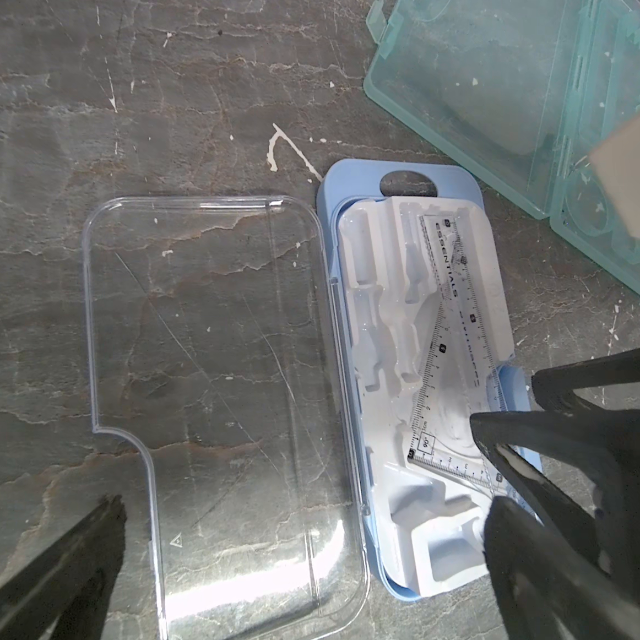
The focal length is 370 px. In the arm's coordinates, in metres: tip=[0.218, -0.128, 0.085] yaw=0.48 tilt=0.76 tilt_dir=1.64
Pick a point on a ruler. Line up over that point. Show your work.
Ruler: pixel (444, 450)
Going straight down, the gripper lands at: (245, 475)
Gap right in the picture ≈ 0.095 m
Gap up in the picture ≈ 0.008 m
Picture right, in the arm's axes = (cos(yaw), sin(yaw)) = (cos(0.48), sin(0.48)) = (0.887, 0.462)
Picture up, in the arm's axes = (-sin(yaw), cos(yaw)) = (-0.462, 0.887)
Move = gap right × picture right + gap up × picture up = 0.095 × (0.887, 0.462) + 0.008 × (-0.462, 0.887) = (0.081, 0.051) m
Target = tip + move = (0.218, -0.128) + (0.081, 0.051) = (0.299, -0.077) m
Length of the move = √(0.081² + 0.051²) = 0.096 m
Lined up already (within 0.02 m)? 0.096 ≥ 0.02, so no
